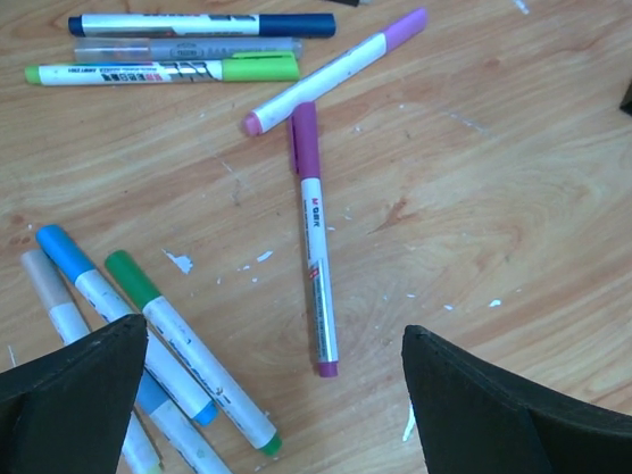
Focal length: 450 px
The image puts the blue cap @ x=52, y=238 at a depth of 21.3 cm.
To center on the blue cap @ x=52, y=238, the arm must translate left.
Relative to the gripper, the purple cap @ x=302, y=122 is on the right.
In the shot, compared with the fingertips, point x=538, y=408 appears lower.
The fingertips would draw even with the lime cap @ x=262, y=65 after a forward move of 15.4 cm.
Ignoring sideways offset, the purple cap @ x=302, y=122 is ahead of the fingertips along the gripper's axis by 12.9 cm.
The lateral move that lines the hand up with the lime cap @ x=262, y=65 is 1.0 cm left.
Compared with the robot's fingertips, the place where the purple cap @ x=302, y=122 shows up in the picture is higher.
